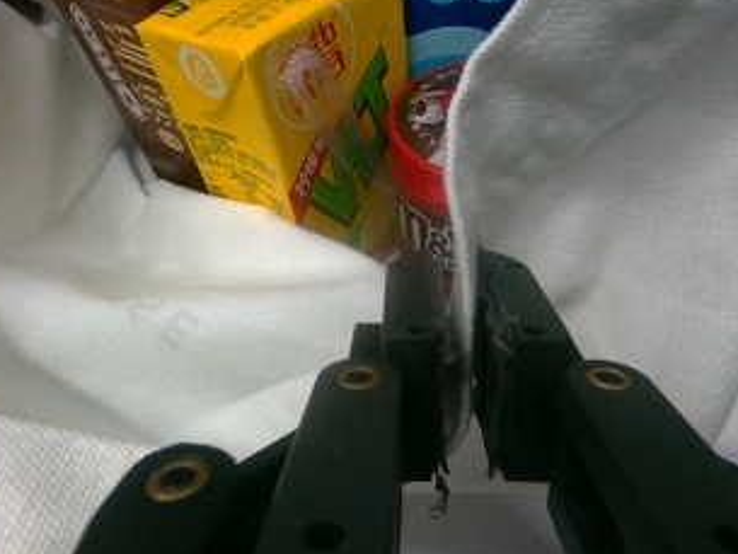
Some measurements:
Is the surface at (690, 194) at less than 50 mm from the camera? Yes or no?

no

Is the red-lidded tub at (422, 153) at less than 300 mm from the camera? Yes or no?

yes

Is the yellow drink carton at (279, 97) at less than 240 mm from the camera? Yes or no?

yes

Is the surface at (511, 516) at less than 270 mm from the camera? Yes or no?

yes

Is the surface at (364, 366) at less than 40 mm from the camera? Yes or no?

no

